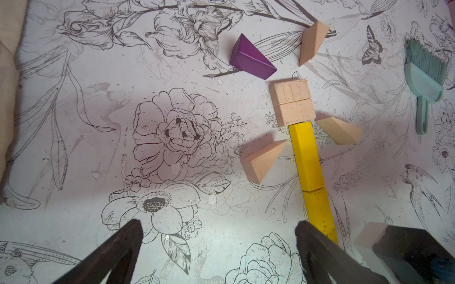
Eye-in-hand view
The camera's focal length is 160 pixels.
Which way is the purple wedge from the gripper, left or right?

right

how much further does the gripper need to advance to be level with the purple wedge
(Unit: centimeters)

15.9 centimetres

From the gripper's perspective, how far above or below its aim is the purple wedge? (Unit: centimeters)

8.1 centimetres up

